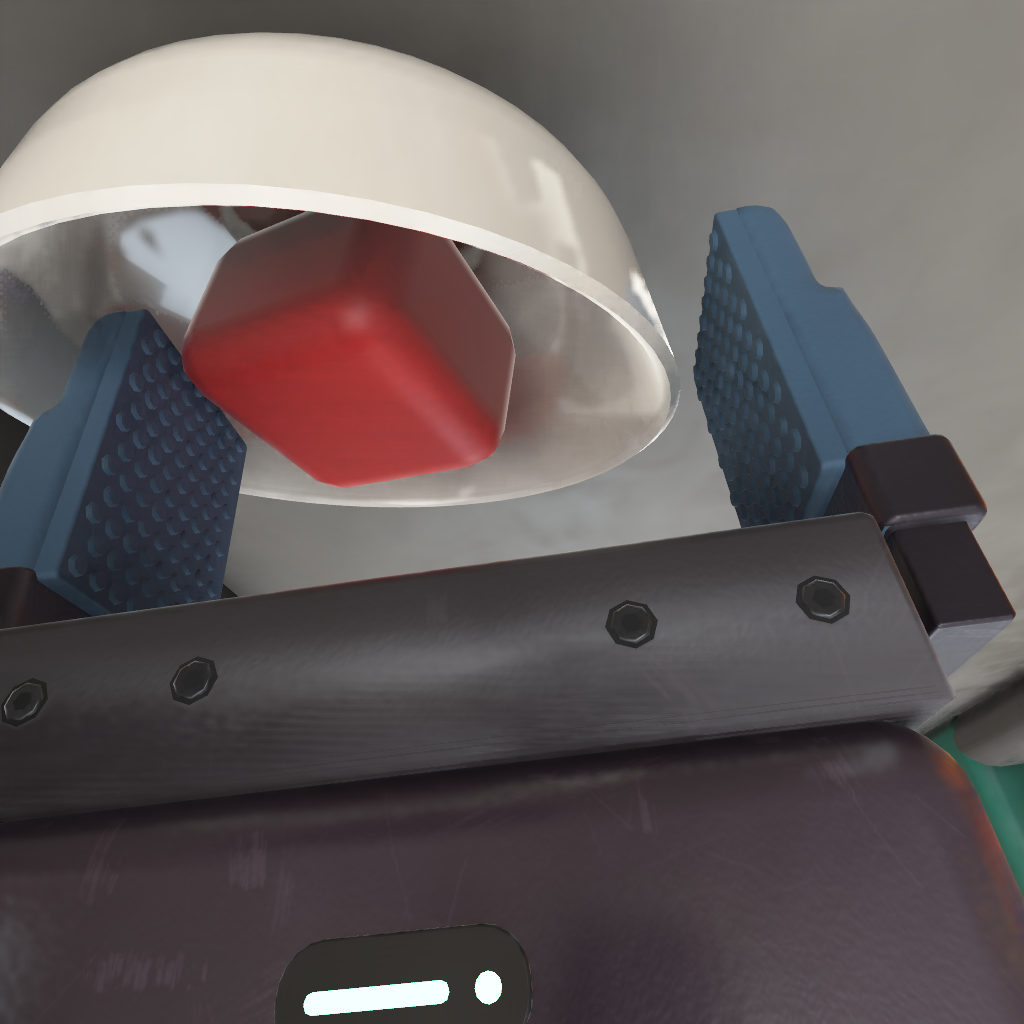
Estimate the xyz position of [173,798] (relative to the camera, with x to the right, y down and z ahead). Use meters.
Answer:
(-0.031, 0.027, 0.063)

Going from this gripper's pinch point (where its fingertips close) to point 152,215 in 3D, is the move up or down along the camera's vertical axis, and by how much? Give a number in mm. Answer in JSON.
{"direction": "up", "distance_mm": 19}

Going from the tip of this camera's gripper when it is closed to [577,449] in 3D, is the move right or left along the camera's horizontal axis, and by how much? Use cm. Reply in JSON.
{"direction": "right", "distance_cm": 2.6}

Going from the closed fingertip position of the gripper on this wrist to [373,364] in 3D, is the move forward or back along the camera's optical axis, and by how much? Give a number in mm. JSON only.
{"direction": "back", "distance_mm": 26}

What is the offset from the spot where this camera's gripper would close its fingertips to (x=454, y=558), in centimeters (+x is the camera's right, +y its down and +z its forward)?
(-1.0, 4.9, 13.8)

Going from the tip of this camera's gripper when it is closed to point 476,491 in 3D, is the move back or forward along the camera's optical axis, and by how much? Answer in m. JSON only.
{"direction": "forward", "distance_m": 0.034}

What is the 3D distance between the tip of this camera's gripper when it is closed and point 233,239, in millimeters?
45

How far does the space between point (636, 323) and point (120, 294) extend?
9.8 cm

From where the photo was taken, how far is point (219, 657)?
68 mm

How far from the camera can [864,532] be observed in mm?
66

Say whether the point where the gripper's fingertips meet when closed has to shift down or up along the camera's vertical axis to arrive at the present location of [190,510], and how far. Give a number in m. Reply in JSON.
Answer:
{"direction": "down", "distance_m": 0.031}

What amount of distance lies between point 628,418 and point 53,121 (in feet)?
0.300

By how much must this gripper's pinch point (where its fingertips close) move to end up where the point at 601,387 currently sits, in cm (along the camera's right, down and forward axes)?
(3.0, 0.7, 0.6)

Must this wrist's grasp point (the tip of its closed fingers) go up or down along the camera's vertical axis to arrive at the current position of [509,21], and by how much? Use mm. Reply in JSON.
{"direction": "up", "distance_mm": 49}

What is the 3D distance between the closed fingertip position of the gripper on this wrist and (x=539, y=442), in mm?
34

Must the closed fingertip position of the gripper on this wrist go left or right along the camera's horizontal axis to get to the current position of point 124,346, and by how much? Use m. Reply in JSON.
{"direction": "left", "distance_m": 0.050}

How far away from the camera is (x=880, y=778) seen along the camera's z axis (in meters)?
0.054

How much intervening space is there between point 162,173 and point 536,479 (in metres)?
0.101

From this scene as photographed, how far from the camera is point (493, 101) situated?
0.265 ft

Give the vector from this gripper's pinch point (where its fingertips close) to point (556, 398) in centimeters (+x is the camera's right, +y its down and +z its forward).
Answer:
(2.2, 0.7, 1.9)
